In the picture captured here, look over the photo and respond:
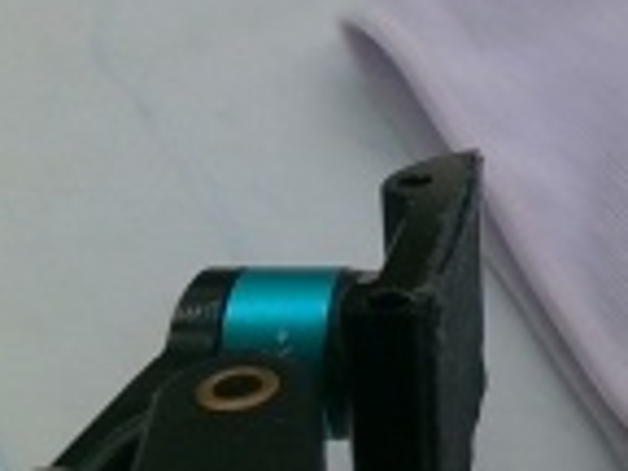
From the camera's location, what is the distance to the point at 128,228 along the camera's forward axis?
206 mm

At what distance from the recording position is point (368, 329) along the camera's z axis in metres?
0.076

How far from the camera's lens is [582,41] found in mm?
216

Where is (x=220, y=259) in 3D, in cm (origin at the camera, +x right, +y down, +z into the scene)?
(-1.7, 0.5, 20.0)

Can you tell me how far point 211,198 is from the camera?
0.207 meters

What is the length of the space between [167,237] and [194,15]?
2.40 inches

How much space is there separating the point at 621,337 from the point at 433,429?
0.365 feet

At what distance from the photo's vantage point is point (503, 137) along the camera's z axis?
0.205 m

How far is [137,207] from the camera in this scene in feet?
0.686

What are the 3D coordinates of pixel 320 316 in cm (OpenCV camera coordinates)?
(0.1, 0.7, 8.4)

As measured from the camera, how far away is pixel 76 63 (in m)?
0.231

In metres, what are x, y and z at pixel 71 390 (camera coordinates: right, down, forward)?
(-0.042, 0.028, 0.190)

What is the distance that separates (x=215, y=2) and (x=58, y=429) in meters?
0.105

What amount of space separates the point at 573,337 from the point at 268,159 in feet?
0.249

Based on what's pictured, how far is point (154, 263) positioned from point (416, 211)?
11.7cm

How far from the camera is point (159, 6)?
23.8 cm

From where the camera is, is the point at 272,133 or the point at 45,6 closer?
the point at 272,133

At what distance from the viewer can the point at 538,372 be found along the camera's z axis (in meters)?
0.177
